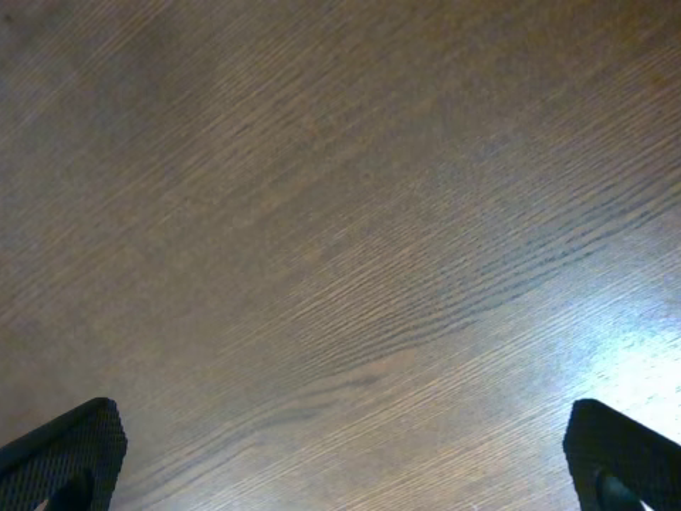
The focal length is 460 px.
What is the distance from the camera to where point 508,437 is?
1.009 feet

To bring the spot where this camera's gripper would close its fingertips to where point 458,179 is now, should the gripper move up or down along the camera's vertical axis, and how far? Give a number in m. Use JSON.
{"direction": "up", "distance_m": 0.081}

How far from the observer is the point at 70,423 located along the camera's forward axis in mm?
79

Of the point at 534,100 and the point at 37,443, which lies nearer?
the point at 37,443

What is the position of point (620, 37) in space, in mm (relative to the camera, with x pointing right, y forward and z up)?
(161, 260, 125)

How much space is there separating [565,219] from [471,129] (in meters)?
0.079

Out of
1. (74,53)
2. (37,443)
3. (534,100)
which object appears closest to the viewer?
(37,443)

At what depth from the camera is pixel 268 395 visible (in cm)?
32.4

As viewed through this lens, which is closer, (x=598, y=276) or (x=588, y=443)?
(x=588, y=443)

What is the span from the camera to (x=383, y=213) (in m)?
0.293

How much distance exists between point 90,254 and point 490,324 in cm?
27.8

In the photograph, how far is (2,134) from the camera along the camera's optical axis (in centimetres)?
31.6

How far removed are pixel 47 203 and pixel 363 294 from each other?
23.0cm

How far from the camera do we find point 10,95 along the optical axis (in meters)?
0.311

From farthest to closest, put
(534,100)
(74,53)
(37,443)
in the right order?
(74,53) > (534,100) > (37,443)

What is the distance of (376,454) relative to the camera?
1.054 ft

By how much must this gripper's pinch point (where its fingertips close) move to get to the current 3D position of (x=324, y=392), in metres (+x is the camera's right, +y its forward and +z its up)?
(-0.011, 0.223, -0.060)

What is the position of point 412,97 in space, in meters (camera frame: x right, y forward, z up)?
(0.044, 0.279, 0.096)

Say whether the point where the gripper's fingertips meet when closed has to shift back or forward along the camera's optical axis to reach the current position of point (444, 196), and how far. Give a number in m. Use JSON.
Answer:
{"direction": "forward", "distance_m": 0.192}

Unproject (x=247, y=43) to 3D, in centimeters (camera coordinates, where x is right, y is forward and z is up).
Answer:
(-5.8, 28.6, 13.2)

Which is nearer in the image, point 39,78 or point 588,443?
point 588,443

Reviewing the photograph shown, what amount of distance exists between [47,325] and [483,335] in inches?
12.21

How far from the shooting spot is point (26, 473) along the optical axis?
0.221 ft

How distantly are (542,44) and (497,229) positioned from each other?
0.110 m

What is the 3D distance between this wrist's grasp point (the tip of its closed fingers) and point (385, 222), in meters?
0.209

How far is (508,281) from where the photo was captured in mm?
291

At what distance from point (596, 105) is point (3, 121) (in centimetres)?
38.5
